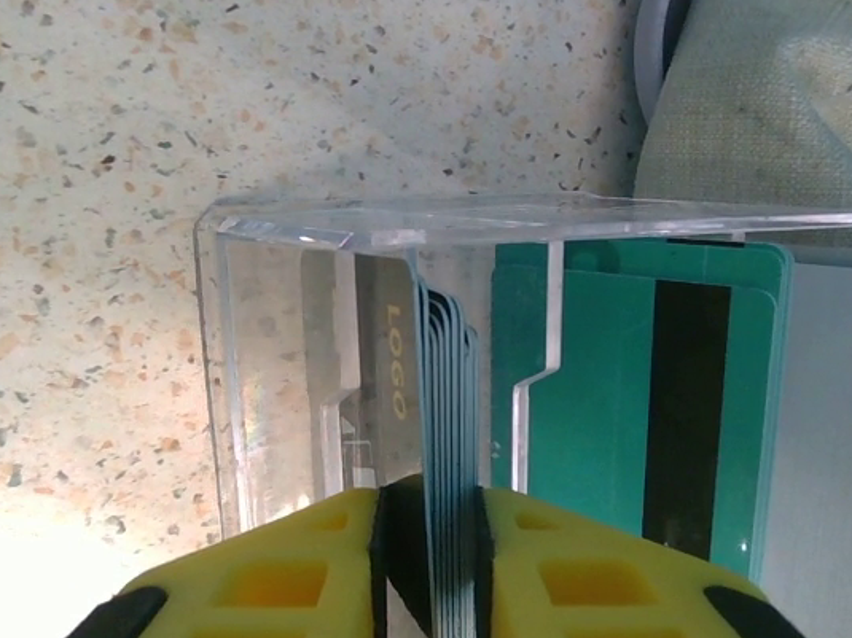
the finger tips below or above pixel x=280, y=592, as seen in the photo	above
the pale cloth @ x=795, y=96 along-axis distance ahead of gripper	5.9 centimetres
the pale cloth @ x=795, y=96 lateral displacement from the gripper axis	7.2 centimetres right
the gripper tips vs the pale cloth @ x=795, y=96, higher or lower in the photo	lower
